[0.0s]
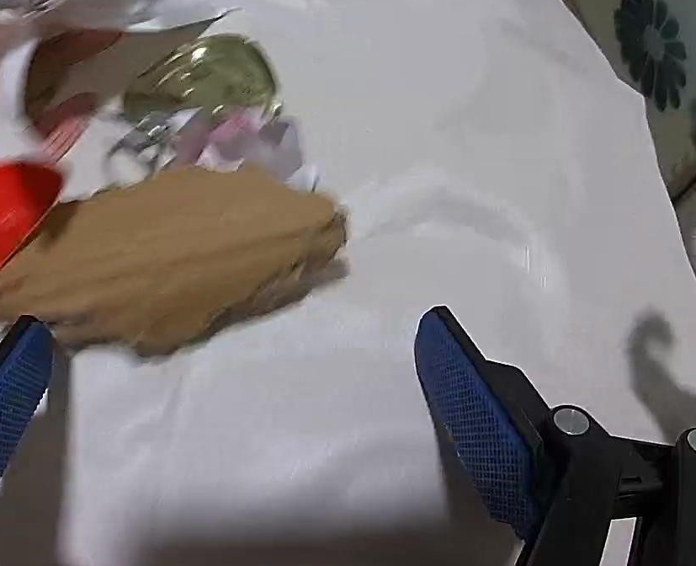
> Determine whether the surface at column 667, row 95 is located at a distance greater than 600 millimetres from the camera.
yes
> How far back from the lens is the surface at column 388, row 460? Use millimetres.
126
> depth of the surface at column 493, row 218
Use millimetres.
173
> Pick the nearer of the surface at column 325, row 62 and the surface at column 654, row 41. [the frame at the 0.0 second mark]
surface at column 325, row 62
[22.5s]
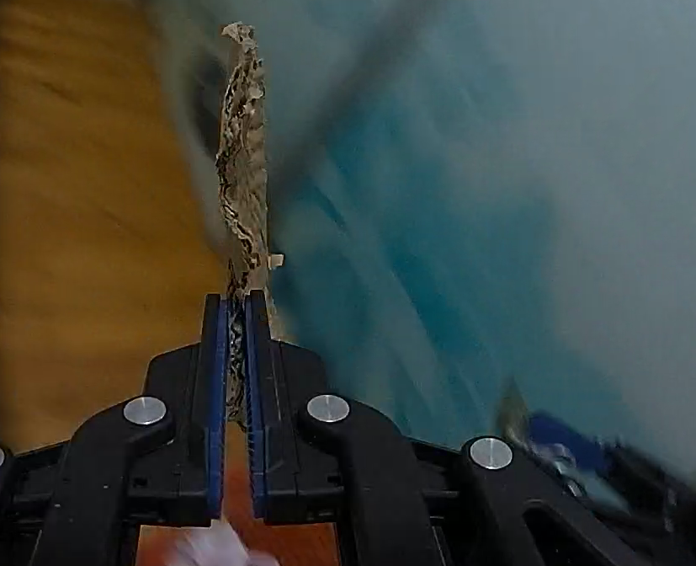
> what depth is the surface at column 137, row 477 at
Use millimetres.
70
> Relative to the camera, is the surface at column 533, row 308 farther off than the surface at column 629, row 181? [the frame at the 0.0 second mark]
no
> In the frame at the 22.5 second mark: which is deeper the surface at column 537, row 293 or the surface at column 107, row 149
surface at column 107, row 149
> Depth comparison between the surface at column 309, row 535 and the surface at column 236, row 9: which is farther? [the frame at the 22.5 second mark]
surface at column 236, row 9
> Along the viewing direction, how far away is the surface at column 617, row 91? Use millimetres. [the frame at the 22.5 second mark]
512
